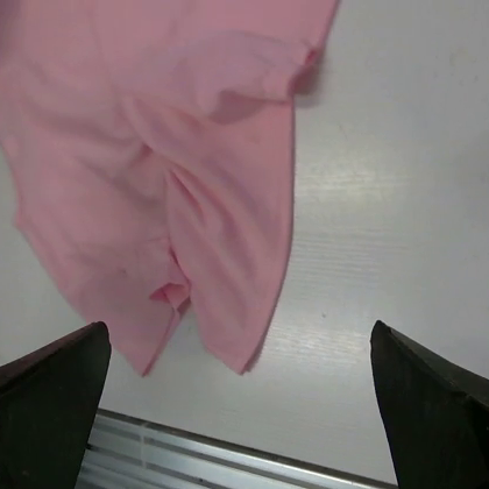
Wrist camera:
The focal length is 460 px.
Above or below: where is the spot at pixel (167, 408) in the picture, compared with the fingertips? below
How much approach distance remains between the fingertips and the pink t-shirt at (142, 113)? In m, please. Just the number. 0.328
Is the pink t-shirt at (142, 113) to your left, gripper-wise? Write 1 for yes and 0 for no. 1
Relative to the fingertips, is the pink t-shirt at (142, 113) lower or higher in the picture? higher
